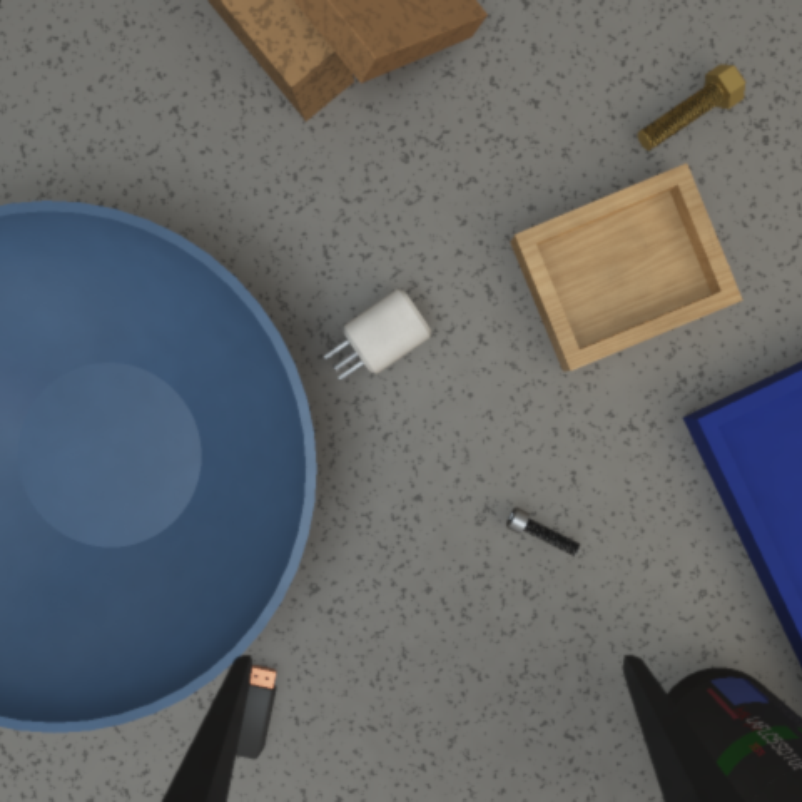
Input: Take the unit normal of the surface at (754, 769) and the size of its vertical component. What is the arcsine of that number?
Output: 0 degrees
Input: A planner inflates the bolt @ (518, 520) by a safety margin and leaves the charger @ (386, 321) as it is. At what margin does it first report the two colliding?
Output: 9.9 cm
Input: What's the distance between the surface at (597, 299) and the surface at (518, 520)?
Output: 12.1 cm
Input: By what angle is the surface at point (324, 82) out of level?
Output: 90 degrees
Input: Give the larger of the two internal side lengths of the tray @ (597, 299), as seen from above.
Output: 7.6 cm
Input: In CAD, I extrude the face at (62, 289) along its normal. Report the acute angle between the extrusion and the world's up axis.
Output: 40 degrees
